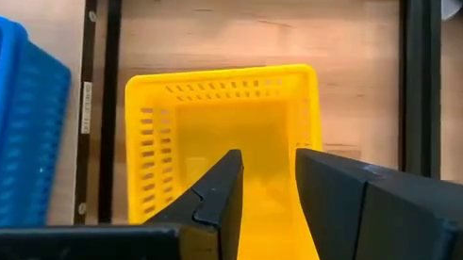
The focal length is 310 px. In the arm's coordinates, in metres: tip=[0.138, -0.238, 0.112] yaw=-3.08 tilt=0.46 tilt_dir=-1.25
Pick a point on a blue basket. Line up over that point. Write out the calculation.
Blue basket: at (3, 81)
Going straight down, the gripper lands at: (278, 147)
Gap right in the image ≈ -0.137 m
Gap up in the image ≈ 0.037 m
Image right, in the arm's axes = (cos(yaw), sin(yaw)) = (cos(-3.08), sin(-3.08)) = (-0.998, -0.062)
Image up, in the arm's axes = (-sin(yaw), cos(yaw)) = (0.062, -0.998)
Move = gap right × image right + gap up × image up = -0.137 × (-0.998, -0.062) + 0.037 × (0.062, -0.998) = (0.139, -0.028) m
Goal = tip + move = (0.138, -0.238) + (0.139, -0.028) = (0.277, -0.266) m
Distance to move = √(0.139² + (-0.028)²) = 0.142 m
Lined up before the move (within 0.02 m)? 0.142 ≥ 0.02, so no
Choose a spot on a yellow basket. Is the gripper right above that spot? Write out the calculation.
Yellow basket: at (202, 113)
Going straight down, the gripper lands at: (278, 147)
Gap right in the image ≈ -0.059 m
Gap up in the image ≈ 0.027 m
Image right, in the arm's axes = (cos(yaw), sin(yaw)) = (cos(-3.08), sin(-3.08)) = (-0.998, -0.062)
Image up, in the arm's axes = (-sin(yaw), cos(yaw)) = (0.062, -0.998)
Move = gap right × image right + gap up × image up = -0.059 × (-0.998, -0.062) + 0.027 × (0.062, -0.998) = (0.061, -0.023) m
Goal = tip + move = (0.138, -0.238) + (0.061, -0.023) = (0.199, -0.261) m
Distance to move = √(0.061² + (-0.023)²) = 0.065 m
Lined up (within 0.02 m)? 0.065 ≥ 0.02, so no
